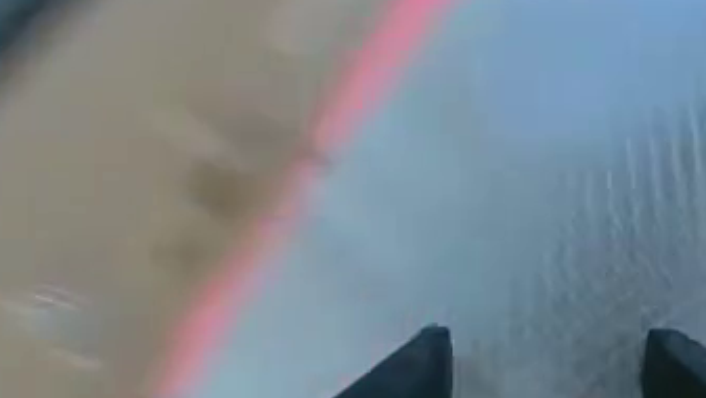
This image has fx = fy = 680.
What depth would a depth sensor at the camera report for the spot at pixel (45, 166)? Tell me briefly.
About 352 millimeters.
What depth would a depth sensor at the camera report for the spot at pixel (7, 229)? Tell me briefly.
About 340 millimeters.
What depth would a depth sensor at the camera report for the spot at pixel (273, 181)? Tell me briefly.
About 299 millimeters.
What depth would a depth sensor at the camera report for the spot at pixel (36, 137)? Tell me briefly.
About 363 millimeters.
